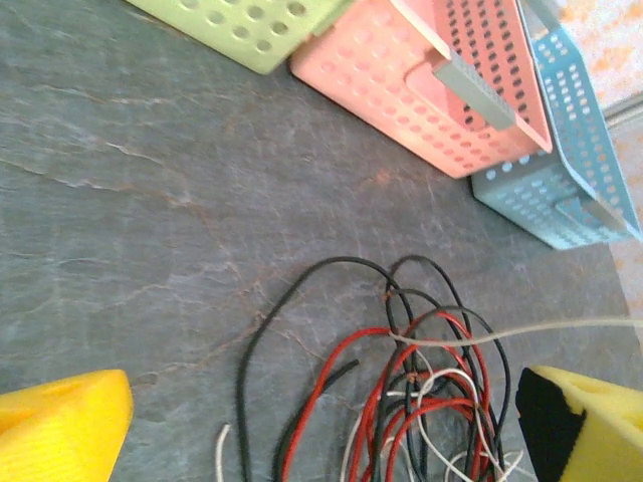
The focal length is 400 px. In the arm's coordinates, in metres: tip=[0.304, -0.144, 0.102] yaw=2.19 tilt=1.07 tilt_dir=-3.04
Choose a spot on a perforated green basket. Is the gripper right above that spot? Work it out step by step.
Perforated green basket: at (257, 32)
Going straight down, the gripper lands at: (172, 400)
Gap right in the picture ≈ 0.007 m
Gap up in the picture ≈ 0.183 m
Picture right, in the arm's axes = (cos(yaw), sin(yaw)) = (cos(2.19), sin(2.19)) = (-0.580, 0.814)
Picture up, in the arm's axes = (-sin(yaw), cos(yaw)) = (-0.814, -0.580)
Move = gap right × picture right + gap up × picture up = 0.007 × (-0.580, 0.814) + 0.183 × (-0.814, -0.580) = (-0.153, -0.100) m
New position = tip + move = (0.304, -0.144) + (-0.153, -0.100) = (0.151, -0.244) m
Distance to move = √((-0.153)² + (-0.100)²) = 0.183 m
Lined up (within 0.02 m)? 0.183 ≥ 0.02, so no
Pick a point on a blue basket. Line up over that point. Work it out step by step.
Blue basket: at (566, 195)
Going straight down, the gripper lands at: (172, 400)
Gap right in the picture ≈ 0.302 m
Gap up in the picture ≈ 0.172 m
Picture right, in the arm's axes = (cos(yaw), sin(yaw)) = (cos(2.19), sin(2.19)) = (-0.580, 0.814)
Picture up, in the arm's axes = (-sin(yaw), cos(yaw)) = (-0.814, -0.580)
Move = gap right × picture right + gap up × picture up = 0.302 × (-0.580, 0.814) + 0.172 × (-0.814, -0.580) = (-0.315, 0.146) m
New position = tip + move = (0.304, -0.144) + (-0.315, 0.146) = (-0.011, 0.002) m
Distance to move = √((-0.315)² + 0.146²) = 0.347 m
Lined up before moving (within 0.02 m)? 0.347 ≥ 0.02, so no
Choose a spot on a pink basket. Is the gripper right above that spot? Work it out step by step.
Pink basket: at (438, 74)
Going straight down, the gripper lands at: (172, 400)
Gap right in the picture ≈ 0.102 m
Gap up in the picture ≈ 0.177 m
Picture right, in the arm's axes = (cos(yaw), sin(yaw)) = (cos(2.19), sin(2.19)) = (-0.580, 0.814)
Picture up, in the arm's axes = (-sin(yaw), cos(yaw)) = (-0.814, -0.580)
Move = gap right × picture right + gap up × picture up = 0.102 × (-0.580, 0.814) + 0.177 × (-0.814, -0.580) = (-0.203, -0.020) m
New position = tip + move = (0.304, -0.144) + (-0.203, -0.020) = (0.101, -0.164) m
Distance to move = √((-0.203)² + (-0.020)²) = 0.204 m
Lined up (within 0.02 m)? 0.204 ≥ 0.02, so no
